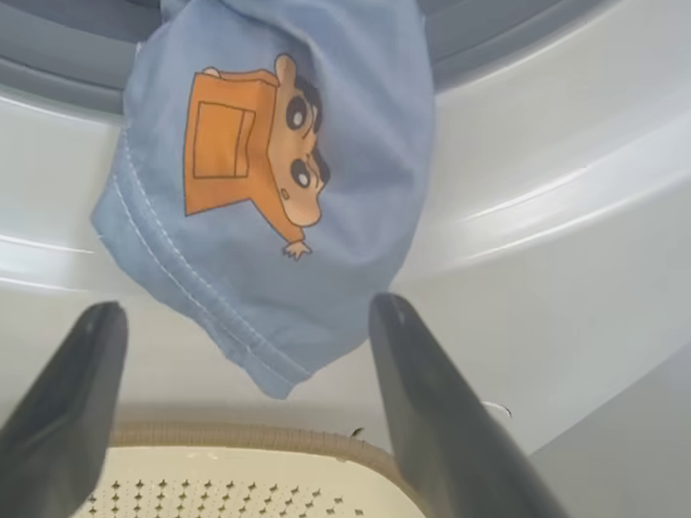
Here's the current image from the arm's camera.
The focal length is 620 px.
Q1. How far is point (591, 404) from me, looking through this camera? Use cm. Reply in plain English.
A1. Point (591, 404) is at a depth of 42.4cm.

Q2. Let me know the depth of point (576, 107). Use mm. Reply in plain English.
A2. From the lens, point (576, 107) is about 227mm away.

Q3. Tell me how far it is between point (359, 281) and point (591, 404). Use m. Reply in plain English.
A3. Straight-line distance, point (359, 281) to point (591, 404): 0.304m.

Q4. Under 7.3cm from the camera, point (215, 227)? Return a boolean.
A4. False

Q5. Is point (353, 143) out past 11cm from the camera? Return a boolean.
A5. True

